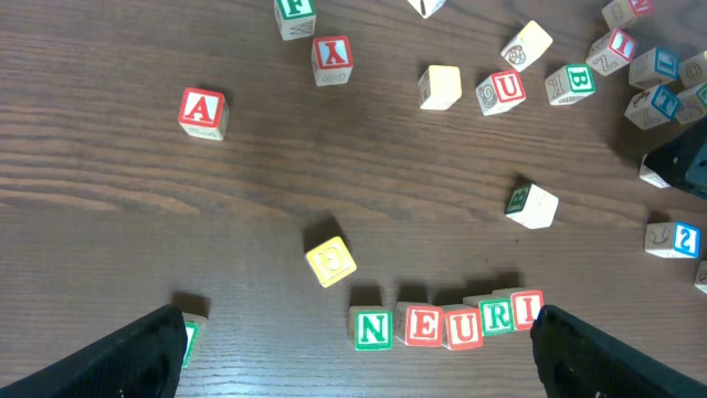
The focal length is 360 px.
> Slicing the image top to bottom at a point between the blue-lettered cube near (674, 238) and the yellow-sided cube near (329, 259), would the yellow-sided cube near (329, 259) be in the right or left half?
Left.
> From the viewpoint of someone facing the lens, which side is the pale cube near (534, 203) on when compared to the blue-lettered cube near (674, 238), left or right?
Right.
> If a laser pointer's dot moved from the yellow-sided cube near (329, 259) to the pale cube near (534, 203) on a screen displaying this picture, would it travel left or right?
Right.
